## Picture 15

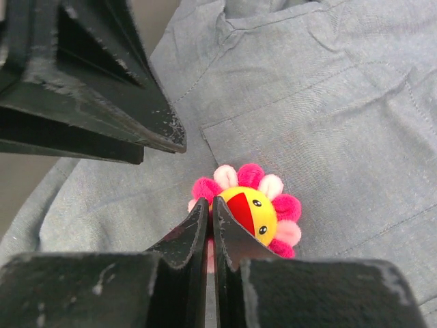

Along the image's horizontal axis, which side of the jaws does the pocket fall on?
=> Right.
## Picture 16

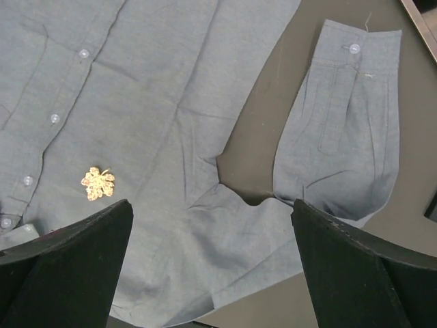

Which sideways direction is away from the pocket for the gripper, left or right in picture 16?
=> Right.
